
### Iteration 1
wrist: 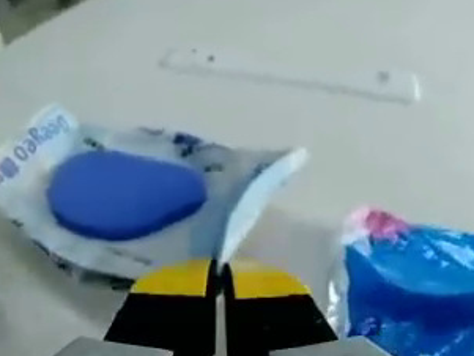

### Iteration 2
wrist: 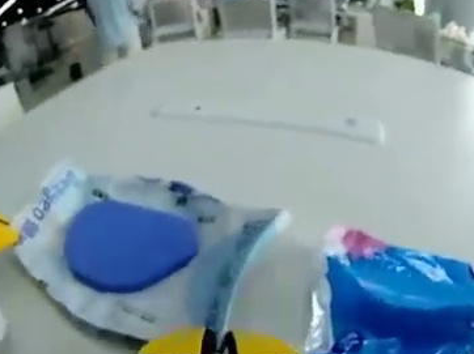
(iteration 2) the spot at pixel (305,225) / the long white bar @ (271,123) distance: 15.9 centimeters
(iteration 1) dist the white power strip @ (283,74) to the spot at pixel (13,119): 32.1 centimeters

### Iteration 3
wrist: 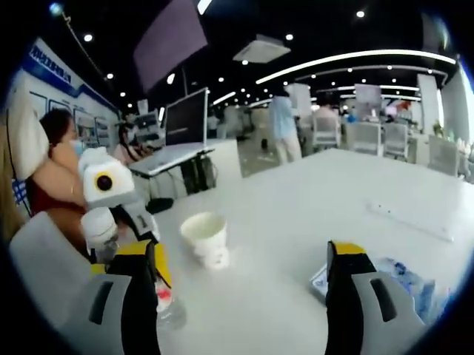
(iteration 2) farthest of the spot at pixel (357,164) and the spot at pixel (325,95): The spot at pixel (325,95)

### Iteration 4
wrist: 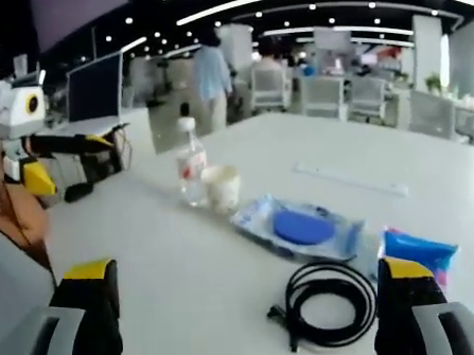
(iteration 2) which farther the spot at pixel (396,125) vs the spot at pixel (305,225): The spot at pixel (396,125)
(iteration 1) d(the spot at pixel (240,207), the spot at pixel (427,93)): 25.2 centimeters
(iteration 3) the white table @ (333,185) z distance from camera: 43.5 centimeters
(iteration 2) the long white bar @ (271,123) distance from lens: 31.6 centimeters
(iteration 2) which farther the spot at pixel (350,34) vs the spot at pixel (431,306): The spot at pixel (350,34)
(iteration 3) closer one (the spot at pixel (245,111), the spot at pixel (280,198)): The spot at pixel (280,198)
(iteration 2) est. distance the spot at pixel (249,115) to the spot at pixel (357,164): 14.9 centimeters
